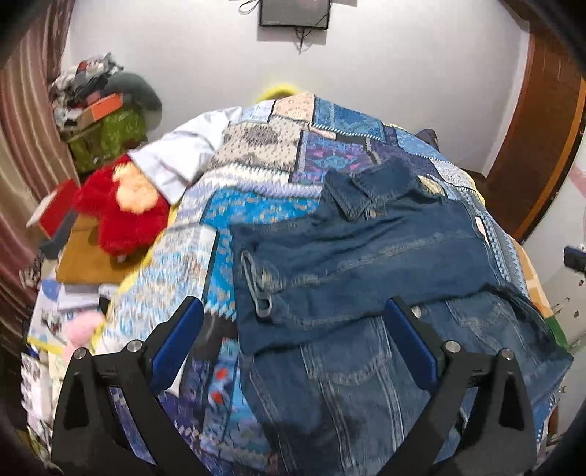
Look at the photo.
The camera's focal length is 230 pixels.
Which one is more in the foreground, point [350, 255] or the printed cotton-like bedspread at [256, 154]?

Point [350, 255], it seems.

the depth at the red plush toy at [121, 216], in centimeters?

It's 35.1 cm away.

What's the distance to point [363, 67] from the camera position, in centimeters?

112.5 cm from the camera.

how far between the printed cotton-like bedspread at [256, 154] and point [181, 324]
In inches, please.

I'd say 20.2 in.

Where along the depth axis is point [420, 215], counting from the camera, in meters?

About 0.369 m.

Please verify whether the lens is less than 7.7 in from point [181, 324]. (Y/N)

Y

